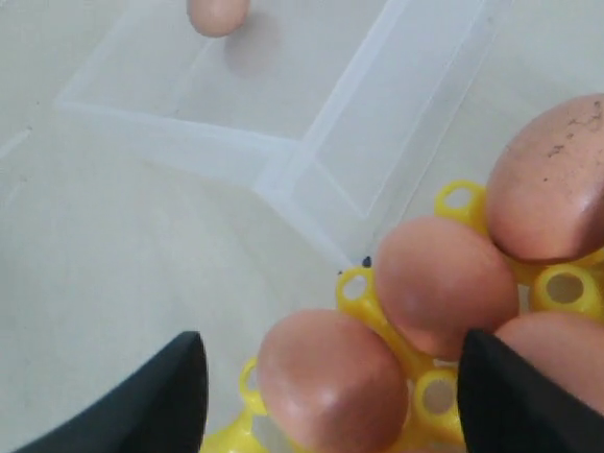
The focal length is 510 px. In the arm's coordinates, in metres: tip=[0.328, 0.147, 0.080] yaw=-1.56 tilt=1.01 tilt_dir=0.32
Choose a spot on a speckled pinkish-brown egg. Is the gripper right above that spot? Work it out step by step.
Speckled pinkish-brown egg: at (332, 381)
Going straight down, the gripper lands at: (387, 407)
Gap right in the picture ≈ -0.012 m
Gap up in the picture ≈ 0.006 m
Picture right, in the arm's axes = (cos(yaw), sin(yaw)) = (cos(-1.56), sin(-1.56)) = (0.011, -1.000)
Picture up, in the arm's axes = (-sin(yaw), cos(yaw)) = (1.000, 0.011)
Move = gap right · picture right + gap up · picture up = -0.012 · (0.011, -1.000) + 0.006 · (1.000, 0.011) = (0.006, 0.012) m
New position = tip + move = (0.328, 0.147) + (0.006, 0.012) = (0.334, 0.159) m
Length of the move = √(0.006² + 0.012²) = 0.013 m
Lined up (within 0.02 m)? 0.013 < 0.02, so yes
